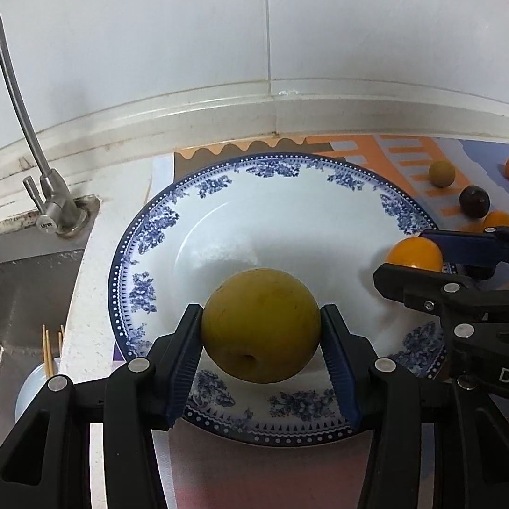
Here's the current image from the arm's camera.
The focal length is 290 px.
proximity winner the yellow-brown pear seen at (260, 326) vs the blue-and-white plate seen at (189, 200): yellow-brown pear
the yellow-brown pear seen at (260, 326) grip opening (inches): 1.8
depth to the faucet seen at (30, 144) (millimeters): 172
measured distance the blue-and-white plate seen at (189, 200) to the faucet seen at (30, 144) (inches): 6.0
